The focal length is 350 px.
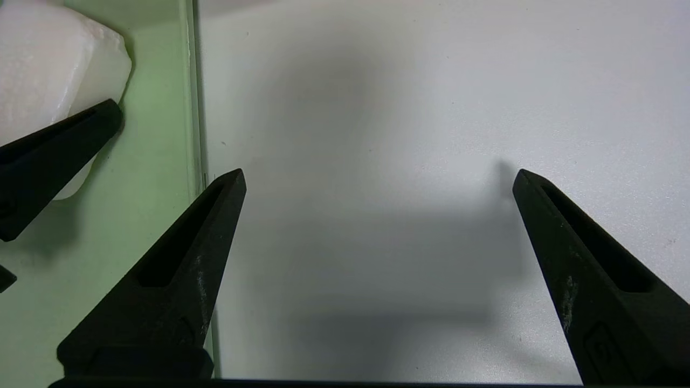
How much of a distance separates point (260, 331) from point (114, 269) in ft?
0.274

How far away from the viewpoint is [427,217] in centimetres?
14.8

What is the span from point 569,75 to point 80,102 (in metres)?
0.210

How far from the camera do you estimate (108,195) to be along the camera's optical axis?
179 millimetres

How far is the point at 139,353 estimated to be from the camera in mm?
61

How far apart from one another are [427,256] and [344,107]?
76 millimetres

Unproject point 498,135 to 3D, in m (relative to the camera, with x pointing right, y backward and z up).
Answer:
(0.063, -0.146, 0.026)

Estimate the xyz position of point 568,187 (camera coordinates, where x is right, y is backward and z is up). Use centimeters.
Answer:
(8.8, -13.9, 0.4)

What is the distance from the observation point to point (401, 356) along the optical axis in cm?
14.4

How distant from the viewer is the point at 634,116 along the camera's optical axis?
0.450ft

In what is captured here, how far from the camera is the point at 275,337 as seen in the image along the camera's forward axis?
155 mm

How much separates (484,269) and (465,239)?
0.014 meters

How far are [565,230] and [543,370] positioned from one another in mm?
74

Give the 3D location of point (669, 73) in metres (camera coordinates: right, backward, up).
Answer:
(0.126, -0.137, 0.049)

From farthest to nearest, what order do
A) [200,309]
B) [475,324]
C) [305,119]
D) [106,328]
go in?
[305,119]
[475,324]
[200,309]
[106,328]

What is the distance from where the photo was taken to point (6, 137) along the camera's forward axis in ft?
0.500

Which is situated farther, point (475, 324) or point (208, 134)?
point (208, 134)

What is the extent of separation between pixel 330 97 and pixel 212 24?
0.251ft

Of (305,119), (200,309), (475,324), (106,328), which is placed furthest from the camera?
(305,119)

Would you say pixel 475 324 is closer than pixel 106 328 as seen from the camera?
No

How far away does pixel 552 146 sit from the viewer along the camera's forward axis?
0.465 ft

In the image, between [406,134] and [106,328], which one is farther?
[406,134]

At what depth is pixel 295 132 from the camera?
6.42 inches
